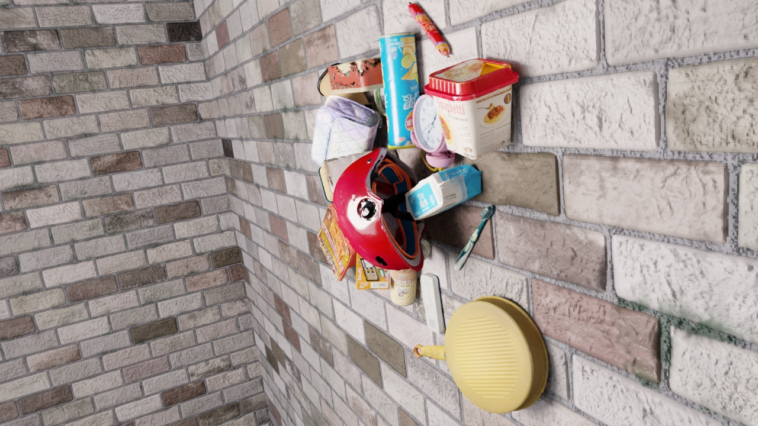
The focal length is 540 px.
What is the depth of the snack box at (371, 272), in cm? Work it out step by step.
Opposite edges: (355, 277), (390, 277)
Physical span across the line of sight ≈ 7.9 cm
Span in pixels = 390 − 355 = 35 px
Depth = focal length × physical span / span in pixels = 540 × 7.9 / 35 = 121.9 cm
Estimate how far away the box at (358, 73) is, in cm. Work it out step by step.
Opposite edges: (329, 80), (382, 72)
Physical span across the line of sight ≈ 11.0 cm
Span in pixels = √((382 − 329)² + (80 − 72)²) = 54 px
Depth = focal length × physical span / span in pixels = 540 × 11.0 / 54 = 110.0 cm
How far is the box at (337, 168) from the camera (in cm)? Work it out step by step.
Opposite edges: (370, 151), (328, 202)
Physical span across the line of sight ≈ 14.0 cm
Span in pixels = √((370 − 328)² + (202 − 151)²) = 66 px
Depth = focal length × physical span / span in pixels = 540 × 14.0 / 66 = 114.5 cm
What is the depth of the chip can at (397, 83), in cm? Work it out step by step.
Opposite edges: (395, 33), (405, 148)
Physical span across the line of sight ≈ 22.0 cm
Span in pixels = √((405 − 395)² + (148 − 33)²) = 115 px
Depth = focal length × physical span / span in pixels = 540 × 22.0 / 115 = 103.3 cm
